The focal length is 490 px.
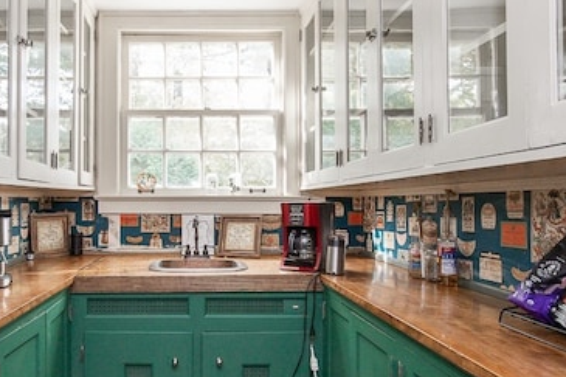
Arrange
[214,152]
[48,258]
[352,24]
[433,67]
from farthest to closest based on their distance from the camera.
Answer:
[214,152] > [48,258] > [352,24] > [433,67]

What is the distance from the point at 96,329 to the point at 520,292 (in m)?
1.69

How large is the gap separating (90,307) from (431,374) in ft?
4.99

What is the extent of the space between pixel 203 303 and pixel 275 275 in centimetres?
36

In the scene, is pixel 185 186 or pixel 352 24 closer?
pixel 352 24

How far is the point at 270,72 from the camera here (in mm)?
3300

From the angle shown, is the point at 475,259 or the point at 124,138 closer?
the point at 475,259

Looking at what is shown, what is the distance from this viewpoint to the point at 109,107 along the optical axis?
3026 mm

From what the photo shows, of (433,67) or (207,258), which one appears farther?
(207,258)

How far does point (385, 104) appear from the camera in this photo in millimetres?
1924

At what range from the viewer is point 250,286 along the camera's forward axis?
2.27 metres

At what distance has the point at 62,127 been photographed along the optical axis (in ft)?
7.62

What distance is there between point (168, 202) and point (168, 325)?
3.34 feet

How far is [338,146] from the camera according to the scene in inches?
94.6

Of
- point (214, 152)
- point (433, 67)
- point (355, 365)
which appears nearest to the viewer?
point (433, 67)

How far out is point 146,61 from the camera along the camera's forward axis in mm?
3171

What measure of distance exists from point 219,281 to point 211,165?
1.12 meters

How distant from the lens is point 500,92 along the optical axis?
1.30 meters

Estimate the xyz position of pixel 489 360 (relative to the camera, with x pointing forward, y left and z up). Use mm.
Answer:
(1074, -416, -358)

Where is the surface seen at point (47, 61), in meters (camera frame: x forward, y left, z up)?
(2.09, 1.05, 0.57)

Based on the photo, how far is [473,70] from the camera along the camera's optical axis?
4.70 feet

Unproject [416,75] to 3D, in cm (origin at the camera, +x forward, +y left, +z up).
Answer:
(169, -41, 35)

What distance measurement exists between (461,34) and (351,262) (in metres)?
1.56
